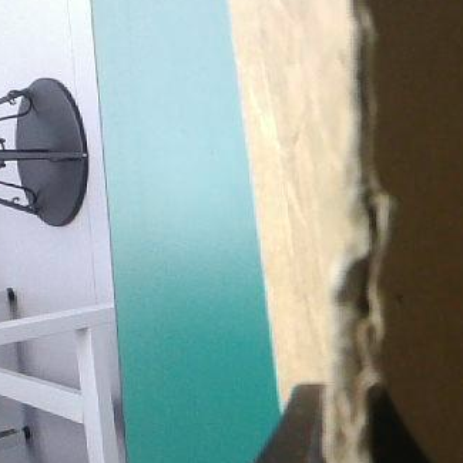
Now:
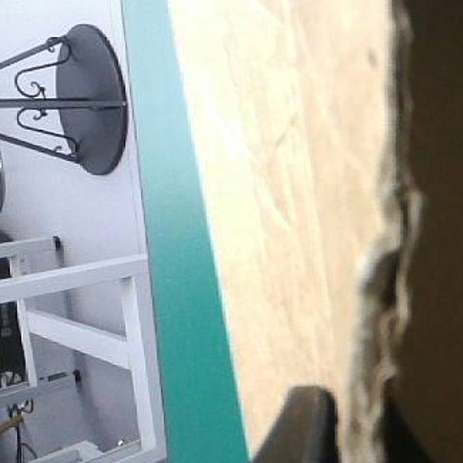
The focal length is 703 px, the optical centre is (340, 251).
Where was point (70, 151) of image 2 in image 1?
[28, 202]
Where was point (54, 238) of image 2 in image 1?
[8, 290]
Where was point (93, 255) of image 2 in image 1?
[47, 307]
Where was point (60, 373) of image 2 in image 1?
[9, 430]
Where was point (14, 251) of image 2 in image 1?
out of view
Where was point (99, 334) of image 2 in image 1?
[52, 387]
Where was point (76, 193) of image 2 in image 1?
[32, 244]
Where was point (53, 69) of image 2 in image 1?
[13, 121]
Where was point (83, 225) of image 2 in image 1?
[38, 277]
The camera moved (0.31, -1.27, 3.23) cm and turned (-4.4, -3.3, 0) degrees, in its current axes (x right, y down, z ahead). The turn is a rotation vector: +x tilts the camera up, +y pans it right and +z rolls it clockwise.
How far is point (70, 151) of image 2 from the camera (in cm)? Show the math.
In image 1: (28, 202)
Lens distortion: small
With the camera's turn undone = (28, 202) rotated by (4.4, 3.3, 0) degrees = (73, 149)
Shift in x = 73 - 70 = 3 px, too small to triangulate
Estimated depth ≈ 276.1 cm
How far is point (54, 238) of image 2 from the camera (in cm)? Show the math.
In image 1: (8, 290)
Lens distortion: small
With the camera's turn undone = (8, 290) rotated by (4.4, 3.3, 0) degrees = (57, 236)
Shift in x = 57 - 54 = 3 px, too small to triangulate
Estimated depth ≈ 303.0 cm
